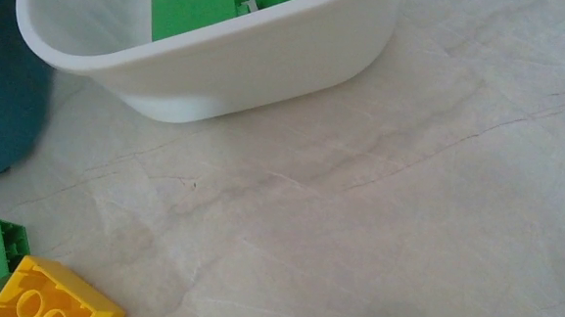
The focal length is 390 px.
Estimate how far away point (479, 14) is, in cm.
17.7
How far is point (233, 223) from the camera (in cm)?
17.5
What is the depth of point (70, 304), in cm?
15.8
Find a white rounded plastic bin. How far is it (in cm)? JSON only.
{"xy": [84, 21], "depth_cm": 18.5}
